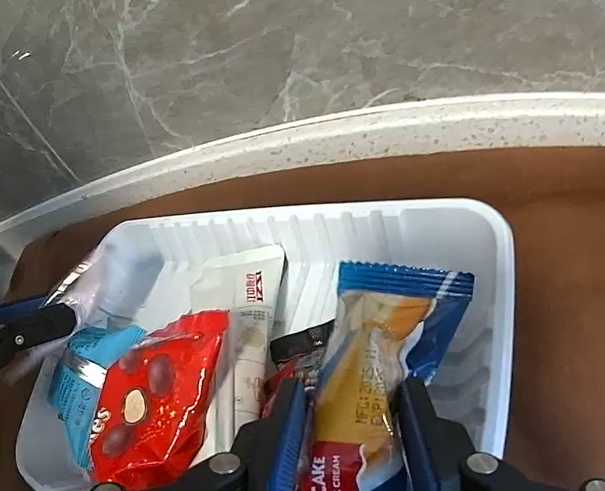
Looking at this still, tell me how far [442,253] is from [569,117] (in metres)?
0.097

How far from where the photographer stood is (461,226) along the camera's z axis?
17.1 cm

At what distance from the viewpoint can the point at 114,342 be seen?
0.187 m

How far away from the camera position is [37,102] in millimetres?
248

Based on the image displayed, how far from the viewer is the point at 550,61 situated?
0.153 m

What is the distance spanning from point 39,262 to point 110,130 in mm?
179

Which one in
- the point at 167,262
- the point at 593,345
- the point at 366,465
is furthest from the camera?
the point at 167,262

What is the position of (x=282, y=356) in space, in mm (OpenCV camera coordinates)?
(-9, 50, 176)

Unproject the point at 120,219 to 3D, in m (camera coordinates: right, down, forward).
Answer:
(-0.147, -0.024, 0.300)

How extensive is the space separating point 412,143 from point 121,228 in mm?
212

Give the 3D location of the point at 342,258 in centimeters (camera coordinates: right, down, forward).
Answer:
(2.1, 0.7, 21.1)

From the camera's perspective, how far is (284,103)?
219mm

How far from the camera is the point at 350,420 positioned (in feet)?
0.315

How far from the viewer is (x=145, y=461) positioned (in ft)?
0.427

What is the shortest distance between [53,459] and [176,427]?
0.499ft

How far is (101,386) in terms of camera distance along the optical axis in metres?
0.176

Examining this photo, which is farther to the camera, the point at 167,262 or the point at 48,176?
the point at 48,176

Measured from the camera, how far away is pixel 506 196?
0.184 m

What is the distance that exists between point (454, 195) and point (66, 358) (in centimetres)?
22.6

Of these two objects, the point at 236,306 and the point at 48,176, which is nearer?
the point at 236,306

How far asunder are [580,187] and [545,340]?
0.084 metres

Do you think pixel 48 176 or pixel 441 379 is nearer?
pixel 441 379

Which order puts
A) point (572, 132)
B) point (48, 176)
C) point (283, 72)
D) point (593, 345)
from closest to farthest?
point (593, 345) → point (572, 132) → point (283, 72) → point (48, 176)
